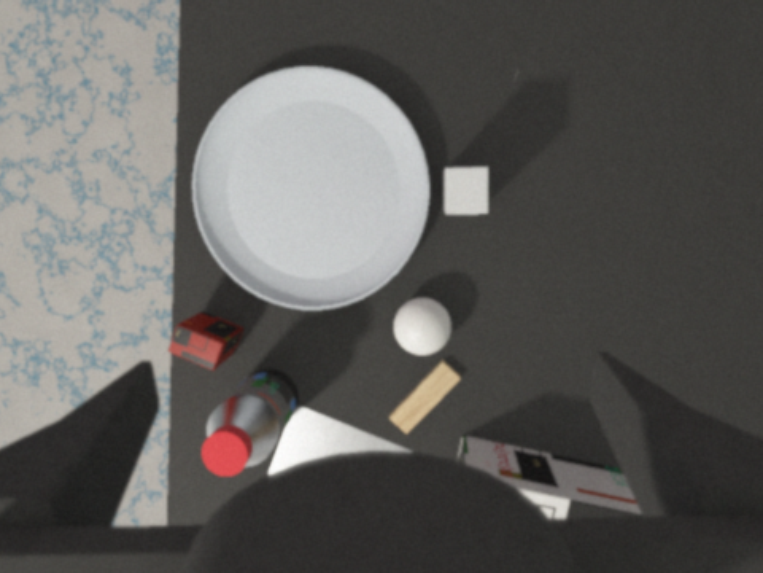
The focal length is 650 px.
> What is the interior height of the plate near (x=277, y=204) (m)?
about 0.016 metres
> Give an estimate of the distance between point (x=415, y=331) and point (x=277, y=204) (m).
about 0.146 metres
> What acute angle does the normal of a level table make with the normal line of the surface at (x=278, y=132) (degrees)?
about 0 deg
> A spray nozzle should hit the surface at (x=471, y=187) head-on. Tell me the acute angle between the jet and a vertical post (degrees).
about 0 deg
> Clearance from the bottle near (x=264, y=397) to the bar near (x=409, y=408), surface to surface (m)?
about 0.075 metres
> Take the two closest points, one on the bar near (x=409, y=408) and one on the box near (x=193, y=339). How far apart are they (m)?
about 0.136 metres
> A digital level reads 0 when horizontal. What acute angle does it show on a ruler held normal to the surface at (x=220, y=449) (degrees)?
about 90 deg
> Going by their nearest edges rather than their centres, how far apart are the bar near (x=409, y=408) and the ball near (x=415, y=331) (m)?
about 0.016 metres
